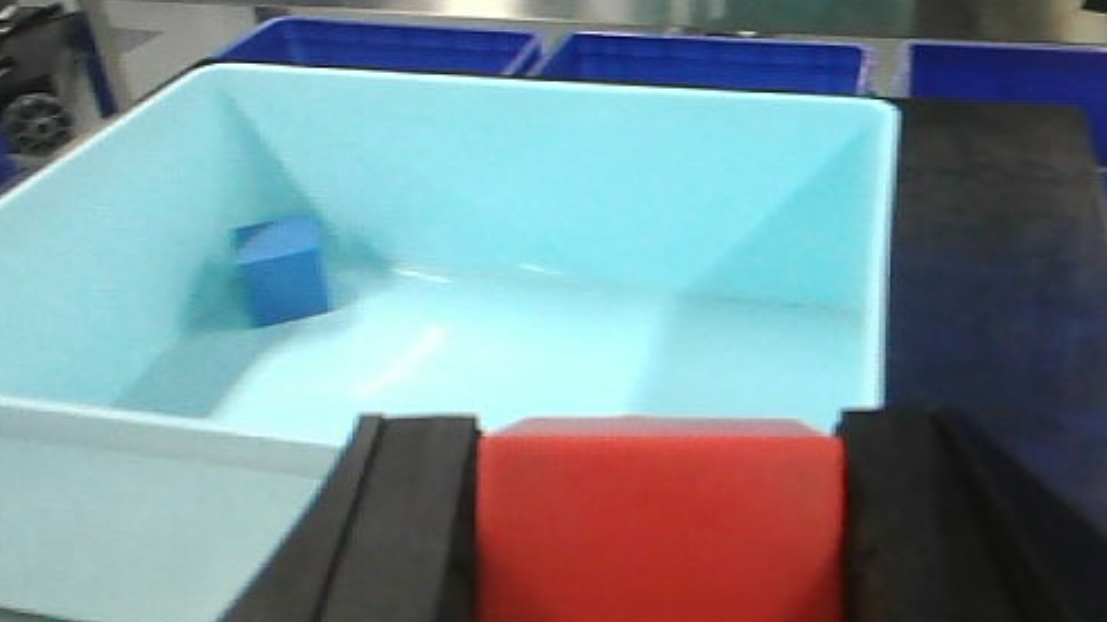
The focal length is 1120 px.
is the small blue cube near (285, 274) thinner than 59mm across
Yes.

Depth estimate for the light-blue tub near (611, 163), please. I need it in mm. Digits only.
493

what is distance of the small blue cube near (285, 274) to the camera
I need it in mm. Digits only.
495

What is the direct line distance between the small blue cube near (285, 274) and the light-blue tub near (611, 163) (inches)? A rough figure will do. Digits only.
6

